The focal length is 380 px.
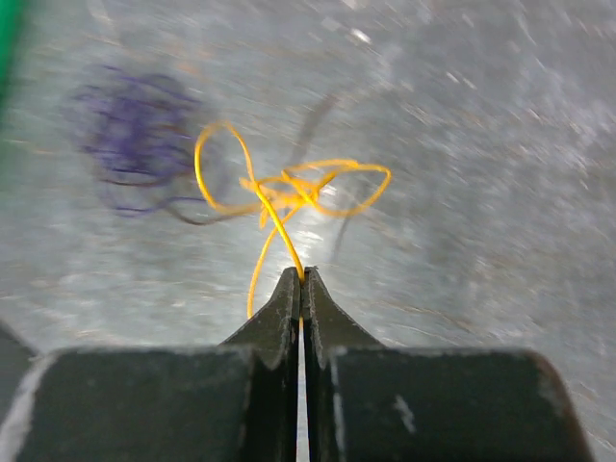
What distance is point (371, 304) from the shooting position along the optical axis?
9.55 inches

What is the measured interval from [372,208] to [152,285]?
19.0 cm

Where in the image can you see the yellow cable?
(290,192)

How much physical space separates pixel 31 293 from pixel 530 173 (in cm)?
43.1

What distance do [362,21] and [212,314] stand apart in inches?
9.04

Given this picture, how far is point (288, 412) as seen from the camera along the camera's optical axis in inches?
2.25

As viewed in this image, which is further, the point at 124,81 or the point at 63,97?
the point at 63,97

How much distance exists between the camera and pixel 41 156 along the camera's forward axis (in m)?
0.349

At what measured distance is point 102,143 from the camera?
0.321 m

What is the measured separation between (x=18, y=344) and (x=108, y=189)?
7.61 inches

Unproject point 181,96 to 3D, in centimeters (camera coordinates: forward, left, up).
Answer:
(29.0, 9.7, 10.5)

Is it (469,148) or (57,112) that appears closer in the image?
(469,148)

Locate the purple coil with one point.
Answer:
[136, 140]

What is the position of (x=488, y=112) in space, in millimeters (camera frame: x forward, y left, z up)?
(215, -105, 69)

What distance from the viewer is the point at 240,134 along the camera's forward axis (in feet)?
0.895

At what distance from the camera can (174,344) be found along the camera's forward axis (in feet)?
0.985

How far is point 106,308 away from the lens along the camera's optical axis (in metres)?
0.326

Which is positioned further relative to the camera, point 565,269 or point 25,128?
point 25,128

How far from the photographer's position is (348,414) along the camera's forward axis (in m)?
0.031
